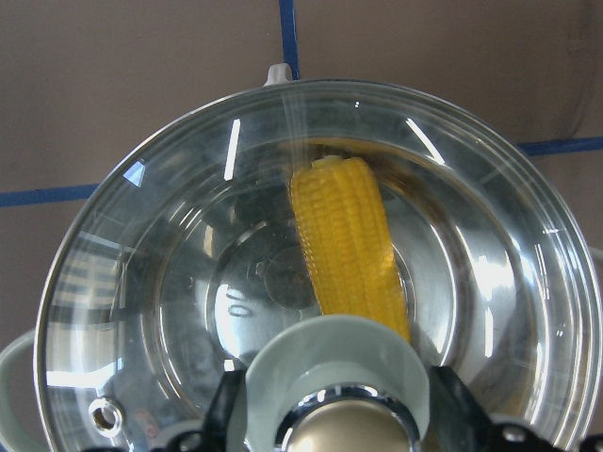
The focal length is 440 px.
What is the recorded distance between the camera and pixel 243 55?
11.94 inches

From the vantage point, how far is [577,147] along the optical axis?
32.4 centimetres

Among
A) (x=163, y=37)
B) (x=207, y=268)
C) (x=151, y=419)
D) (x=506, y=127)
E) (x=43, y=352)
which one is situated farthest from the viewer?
(x=506, y=127)

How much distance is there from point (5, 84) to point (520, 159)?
0.325 m

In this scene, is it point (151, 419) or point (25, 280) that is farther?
point (25, 280)

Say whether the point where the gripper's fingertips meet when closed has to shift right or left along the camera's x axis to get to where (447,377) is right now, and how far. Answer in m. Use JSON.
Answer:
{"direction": "right", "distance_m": 0.035}

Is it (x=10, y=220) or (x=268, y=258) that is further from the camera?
(x=10, y=220)

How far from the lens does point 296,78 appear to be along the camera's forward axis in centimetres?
30.8

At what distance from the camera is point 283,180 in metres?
0.235

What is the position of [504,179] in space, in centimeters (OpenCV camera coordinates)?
(8.7, -1.9, 19.3)

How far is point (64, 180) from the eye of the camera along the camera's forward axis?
305 millimetres

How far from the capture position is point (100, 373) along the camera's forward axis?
0.195 meters

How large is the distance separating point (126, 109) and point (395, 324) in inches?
9.01

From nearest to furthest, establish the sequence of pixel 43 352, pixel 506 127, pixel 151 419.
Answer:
1. pixel 43 352
2. pixel 151 419
3. pixel 506 127

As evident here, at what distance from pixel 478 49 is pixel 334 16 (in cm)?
10.6

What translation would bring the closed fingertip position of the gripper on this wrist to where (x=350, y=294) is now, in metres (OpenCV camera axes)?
(0.012, -0.023, 0.069)

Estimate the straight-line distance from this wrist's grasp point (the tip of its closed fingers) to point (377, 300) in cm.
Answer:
7.7

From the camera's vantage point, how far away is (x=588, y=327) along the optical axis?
190mm

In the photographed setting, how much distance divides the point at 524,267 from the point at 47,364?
0.217 meters

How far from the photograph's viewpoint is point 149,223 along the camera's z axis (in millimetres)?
198

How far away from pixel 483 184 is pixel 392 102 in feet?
0.188

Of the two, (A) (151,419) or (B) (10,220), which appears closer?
(A) (151,419)

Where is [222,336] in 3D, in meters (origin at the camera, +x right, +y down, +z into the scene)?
(-0.053, 0.072, 0.274)

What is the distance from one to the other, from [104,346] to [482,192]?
0.615 ft

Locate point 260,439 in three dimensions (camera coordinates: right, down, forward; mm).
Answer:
(-16, 75, 150)

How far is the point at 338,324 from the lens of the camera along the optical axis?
15.7 cm

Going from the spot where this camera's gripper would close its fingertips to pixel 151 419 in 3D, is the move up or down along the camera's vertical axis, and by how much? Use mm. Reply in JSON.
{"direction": "down", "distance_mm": 34}
